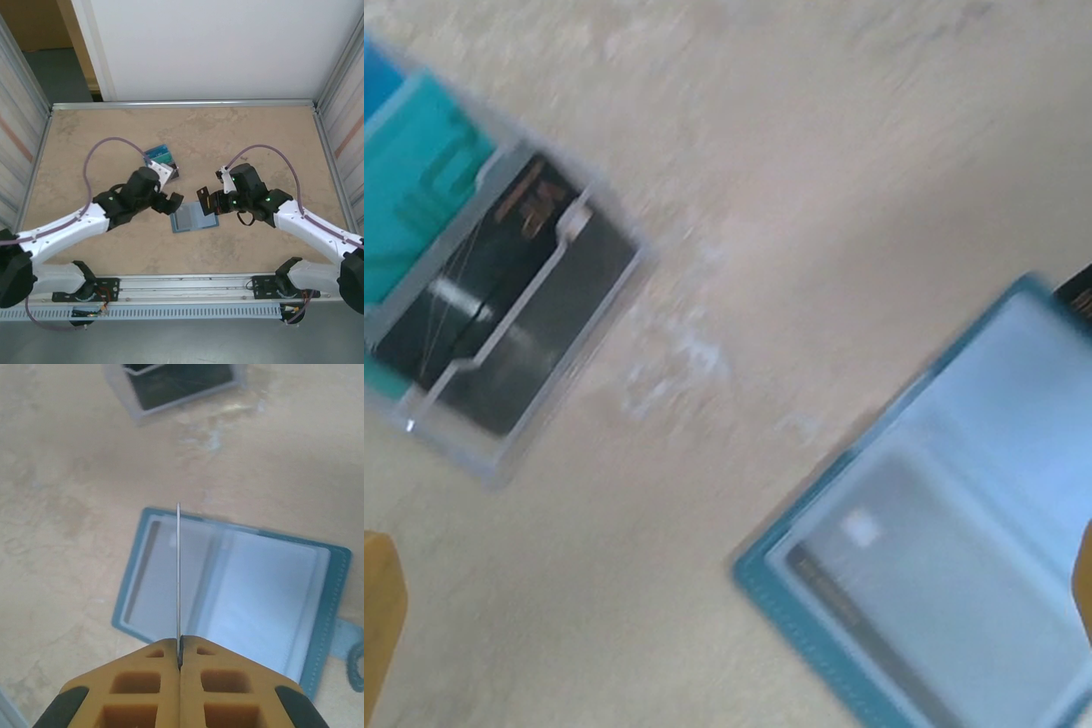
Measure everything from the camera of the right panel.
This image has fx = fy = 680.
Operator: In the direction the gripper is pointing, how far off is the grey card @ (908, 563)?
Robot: 0.093 m in the pointing direction.
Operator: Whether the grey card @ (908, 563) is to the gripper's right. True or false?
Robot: True
